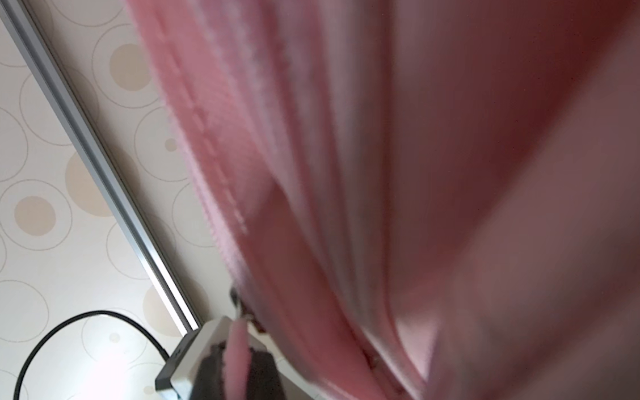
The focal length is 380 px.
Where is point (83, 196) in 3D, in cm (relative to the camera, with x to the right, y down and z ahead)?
(-34.0, -0.3, 49.2)

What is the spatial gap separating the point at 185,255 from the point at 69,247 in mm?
174

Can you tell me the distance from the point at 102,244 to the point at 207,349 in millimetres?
457

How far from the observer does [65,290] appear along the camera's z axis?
53.1cm

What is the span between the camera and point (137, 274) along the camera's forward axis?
554 millimetres

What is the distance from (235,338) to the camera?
70 millimetres

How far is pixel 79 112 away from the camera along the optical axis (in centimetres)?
43.1

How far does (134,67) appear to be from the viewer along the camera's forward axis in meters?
0.455

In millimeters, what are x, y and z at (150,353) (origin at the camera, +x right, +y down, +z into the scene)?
(-279, 234, 606)

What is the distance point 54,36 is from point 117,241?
28.3 cm

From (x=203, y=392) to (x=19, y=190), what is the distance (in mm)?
558

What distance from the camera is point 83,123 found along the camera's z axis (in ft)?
1.433

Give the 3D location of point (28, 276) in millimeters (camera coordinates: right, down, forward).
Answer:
(-439, 110, 508)

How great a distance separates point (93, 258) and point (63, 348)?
0.161 m

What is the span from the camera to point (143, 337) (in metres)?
0.592

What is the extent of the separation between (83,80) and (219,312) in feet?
1.279

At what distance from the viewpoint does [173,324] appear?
59.8 cm

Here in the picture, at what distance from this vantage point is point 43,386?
0.575m
